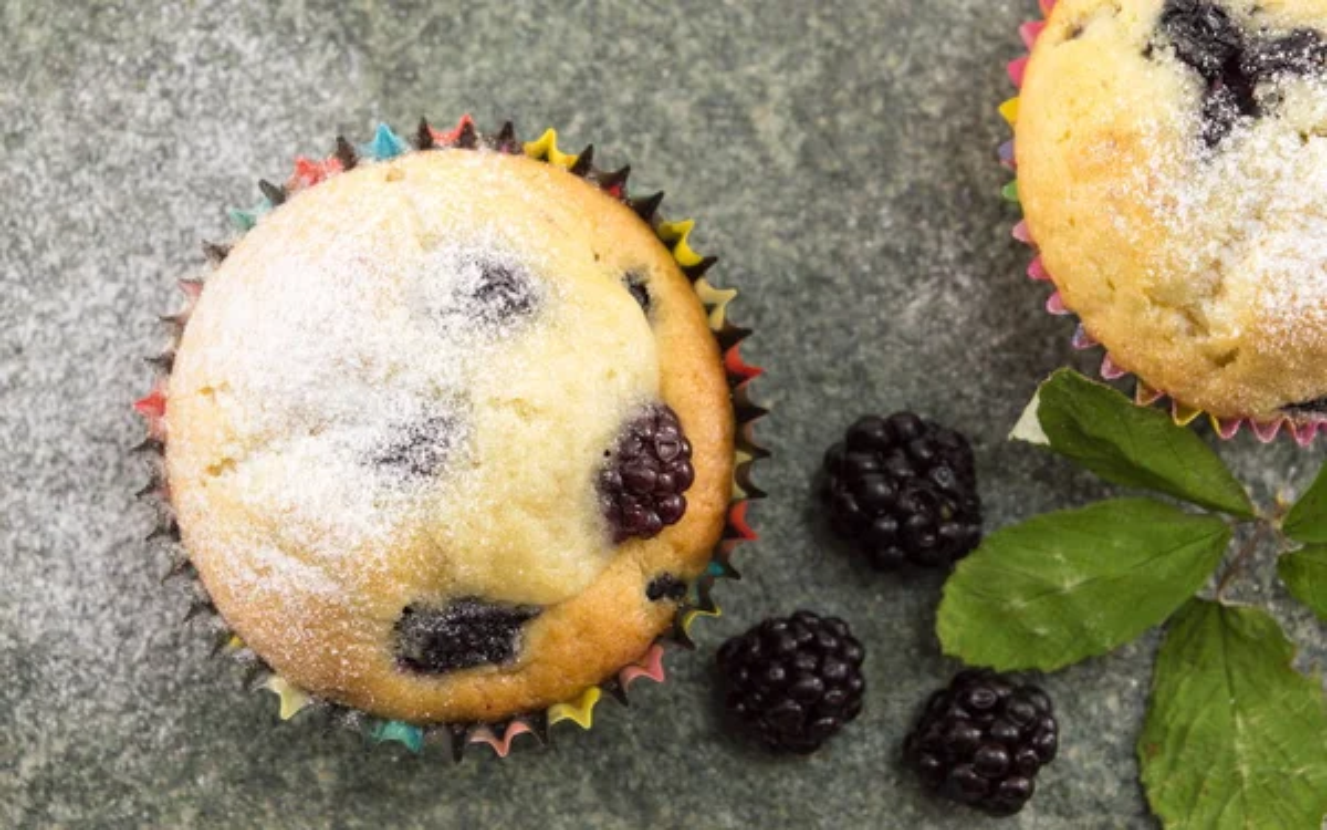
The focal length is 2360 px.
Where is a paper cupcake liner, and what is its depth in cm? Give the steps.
Location: (697, 589)
Endpoints: (374, 740), (587, 147)
Size in the image = √((587 − 374)² + (740 − 147)²) = 630 px
Real size ≈ 7.5 cm
Distance from the camera = focal length × real size ÷ size in the image = 2360 × 7.5 ÷ 630 = 28.1 cm
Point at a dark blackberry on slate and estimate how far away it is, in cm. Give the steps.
Location: (903, 492)
Endpoints: (837, 443), (976, 545)
Size in the image = √((976 − 837)² + (545 − 443)²) = 172 px
Real size ≈ 2.2 cm
Distance from the camera = focal length × real size ÷ size in the image = 2360 × 2.2 ÷ 172 = 30.2 cm
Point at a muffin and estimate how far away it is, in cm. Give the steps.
Location: (454, 430)
Endpoints: (361, 709), (551, 133)
Size in the image = √((551 − 361)² + (709 − 133)²) = 607 px
Real size ≈ 6.7 cm
Distance from the camera = focal length × real size ÷ size in the image = 2360 × 6.7 ÷ 607 = 26.0 cm
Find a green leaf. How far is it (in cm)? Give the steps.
Location: (1075, 583)
Endpoints: (936, 631), (1228, 530)
Size in the image = √((1228 − 936)² + (631 − 530)²) = 309 px
Real size ≈ 3.9 cm
Distance from the camera = focal length × real size ÷ size in the image = 2360 × 3.9 ÷ 309 = 29.8 cm
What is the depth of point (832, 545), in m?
0.309
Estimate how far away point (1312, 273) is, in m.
0.269
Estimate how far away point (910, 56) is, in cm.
31.2
